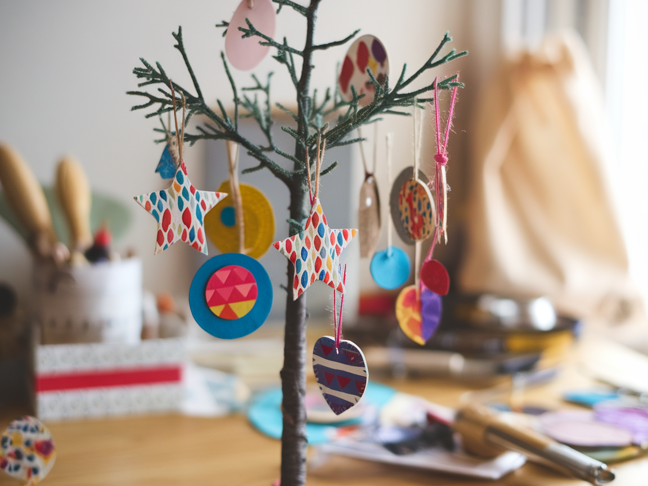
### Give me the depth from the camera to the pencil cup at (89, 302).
Roughly 33 inches.

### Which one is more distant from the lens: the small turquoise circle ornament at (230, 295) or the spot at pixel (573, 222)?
Looks like the spot at pixel (573, 222).

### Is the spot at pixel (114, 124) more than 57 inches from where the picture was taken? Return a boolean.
False

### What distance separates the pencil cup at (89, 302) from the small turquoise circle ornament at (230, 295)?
It's about 12 inches.

